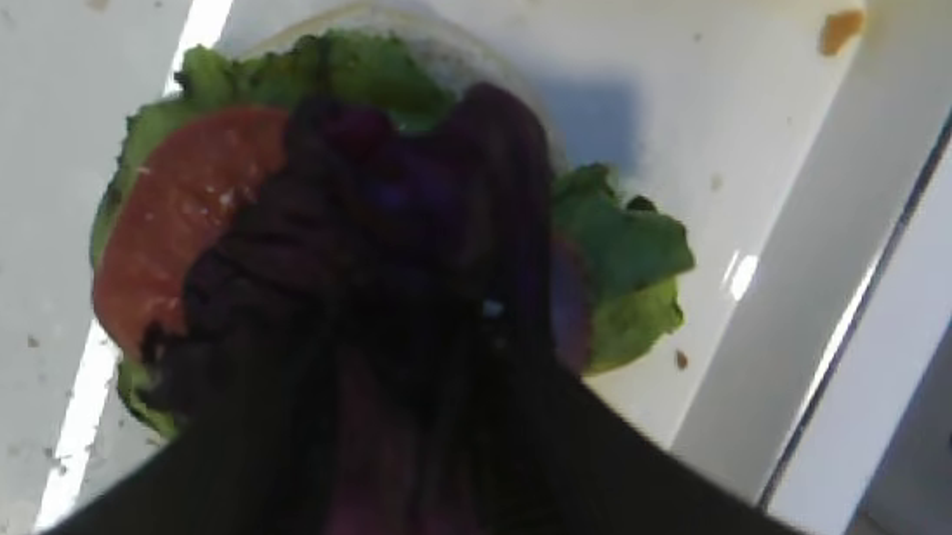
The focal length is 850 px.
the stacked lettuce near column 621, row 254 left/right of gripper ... right
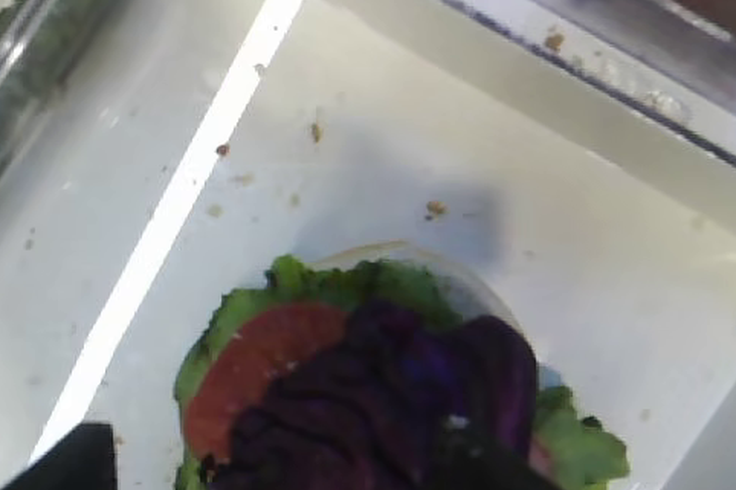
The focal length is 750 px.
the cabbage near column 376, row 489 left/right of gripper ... right
